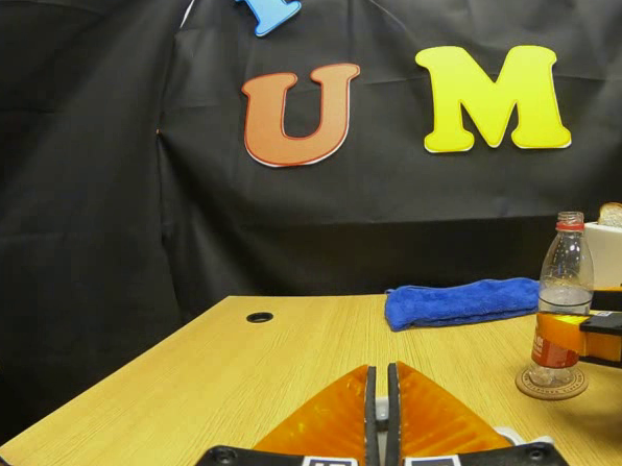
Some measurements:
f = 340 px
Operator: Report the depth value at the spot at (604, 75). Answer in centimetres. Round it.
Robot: The spot at (604, 75) sits 45 centimetres from the camera.
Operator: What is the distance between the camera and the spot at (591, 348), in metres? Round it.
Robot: From where the picture was taken, the spot at (591, 348) is about 0.17 metres away.
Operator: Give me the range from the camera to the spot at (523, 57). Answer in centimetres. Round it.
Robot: Along the camera's viewing axis, the spot at (523, 57) is 53 centimetres out.
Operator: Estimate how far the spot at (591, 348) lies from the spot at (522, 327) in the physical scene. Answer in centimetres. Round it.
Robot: Between the spot at (522, 327) and the spot at (591, 348), the distance is 28 centimetres.
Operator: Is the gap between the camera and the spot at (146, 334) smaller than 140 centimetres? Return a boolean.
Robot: True
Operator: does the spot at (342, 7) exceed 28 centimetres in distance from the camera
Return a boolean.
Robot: True
